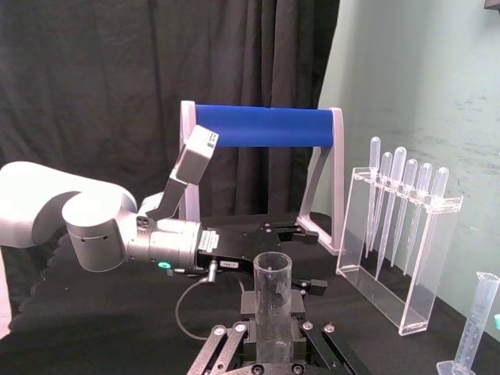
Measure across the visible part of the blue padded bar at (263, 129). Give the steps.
Physical span ≈ 6.7 cm
Edge pixels: (263, 146), (264, 107)
Apparent span = √((264 − 263)² + (146 − 107)²) = 39 px
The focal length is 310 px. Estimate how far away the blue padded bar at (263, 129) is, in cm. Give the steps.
Distance = focal length × physical span ÷ apparent span = 310 × 6.7 ÷ 39 = 53.3 cm
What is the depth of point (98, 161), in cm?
115.5
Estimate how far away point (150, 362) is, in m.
0.346
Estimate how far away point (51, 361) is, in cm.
34.3
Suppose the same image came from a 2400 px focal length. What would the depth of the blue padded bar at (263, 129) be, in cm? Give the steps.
Distance = focal length × physical span ÷ apparent span = 2400 × 6.7 ÷ 39 = 412.3 cm
